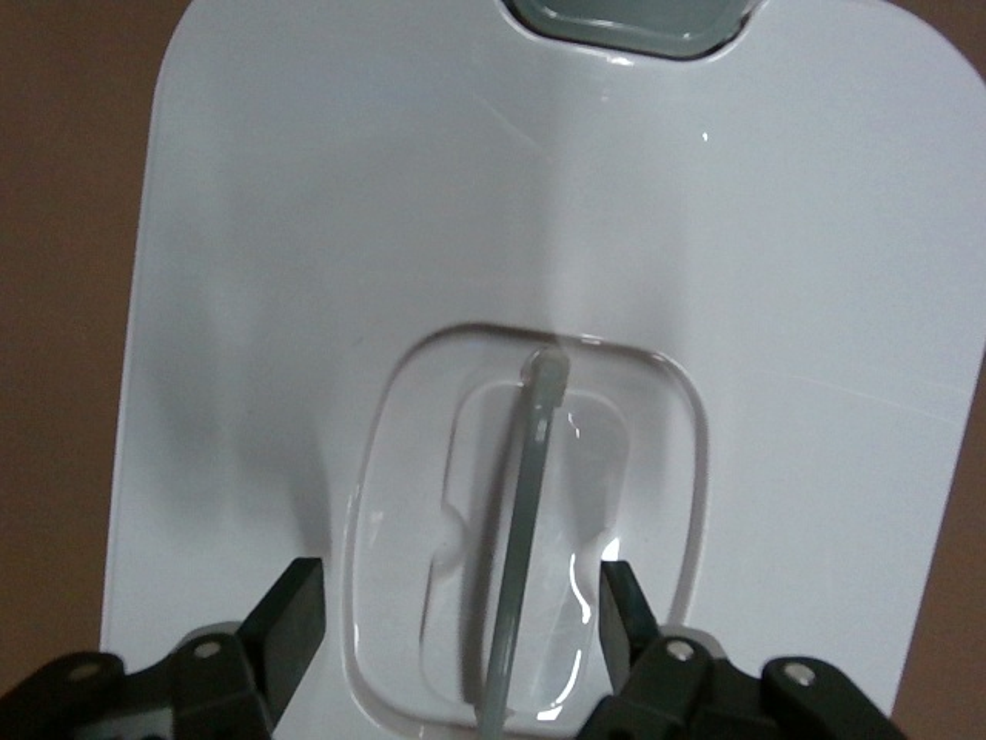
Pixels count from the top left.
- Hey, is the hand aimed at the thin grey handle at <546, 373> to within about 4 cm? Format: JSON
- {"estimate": false}
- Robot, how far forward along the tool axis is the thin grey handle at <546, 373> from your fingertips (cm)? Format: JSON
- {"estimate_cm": 1.0}
